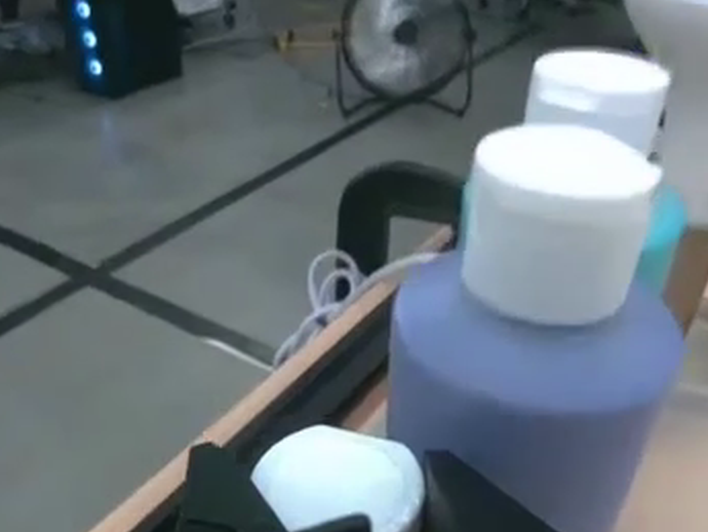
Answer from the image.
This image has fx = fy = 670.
Which way should a virtual pan shift the view, right or left, so that the white cap at pixel <561, 190> drifts toward the edge?

left

Poking the tall lavender bottle at pixel <534, 346> so it moves away from the image's vertical centre line: left or right side?

left

